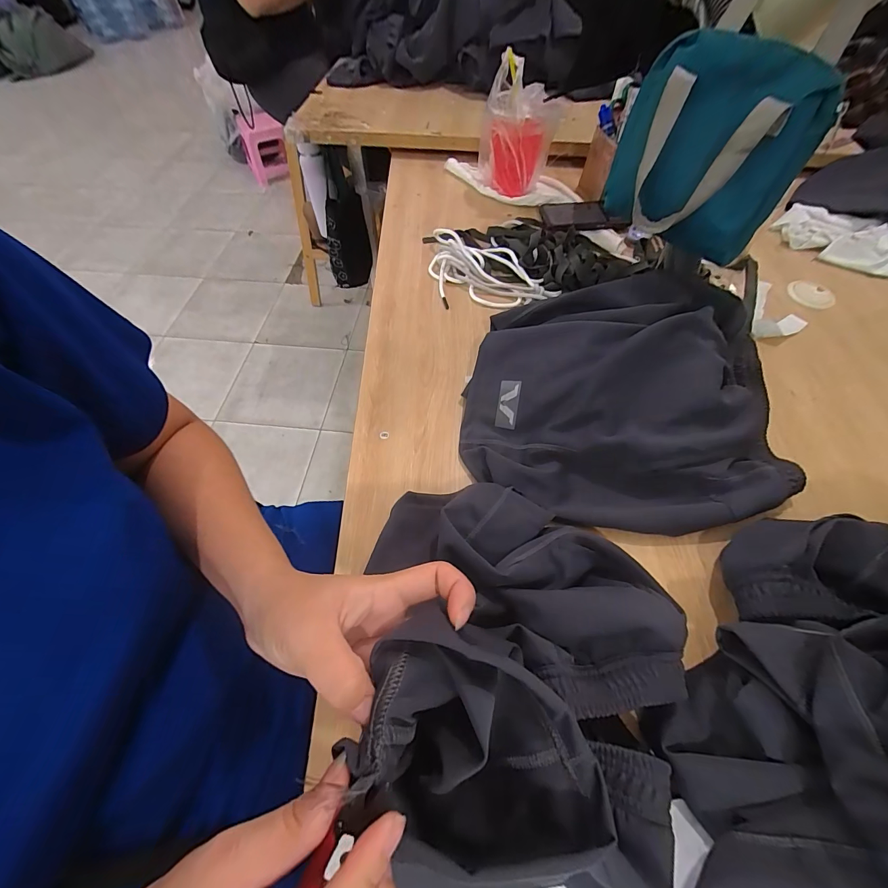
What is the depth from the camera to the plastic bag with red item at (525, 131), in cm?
70.5
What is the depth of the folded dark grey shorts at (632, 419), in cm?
44.0
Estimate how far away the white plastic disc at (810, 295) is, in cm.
60.1
